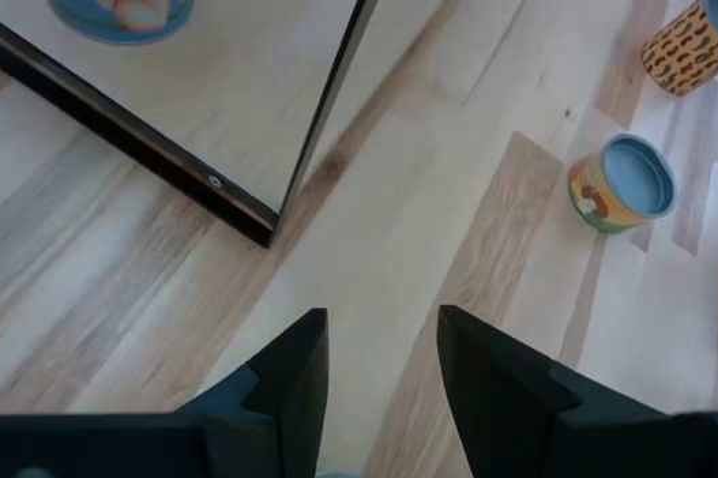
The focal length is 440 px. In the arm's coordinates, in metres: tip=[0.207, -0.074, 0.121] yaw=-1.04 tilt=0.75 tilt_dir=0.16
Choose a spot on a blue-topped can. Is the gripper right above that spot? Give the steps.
Blue-topped can: pixel (115, 21)
Where the gripper would land: (280, 367)
Gap right in the picture ≈ -0.095 m
Gap up in the picture ≈ 0.147 m
Picture right, in the arm's axes = (cos(yaw), sin(yaw)) = (cos(-1.04), sin(-1.04)) = (0.506, -0.862)
Picture up, in the arm's axes = (-sin(yaw), cos(yaw)) = (0.862, 0.506)
Move = gap right × picture right + gap up × picture up = -0.095 × (0.506, -0.862) + 0.147 × (0.862, 0.506) = (0.079, 0.156) m
New position = tip + move = (0.207, -0.074) + (0.079, 0.156) = (0.286, 0.082) m
Length of the move = √(0.079² + 0.156²) = 0.175 m
Lined up (within 0.02 m)? 0.175 ≥ 0.02, so no
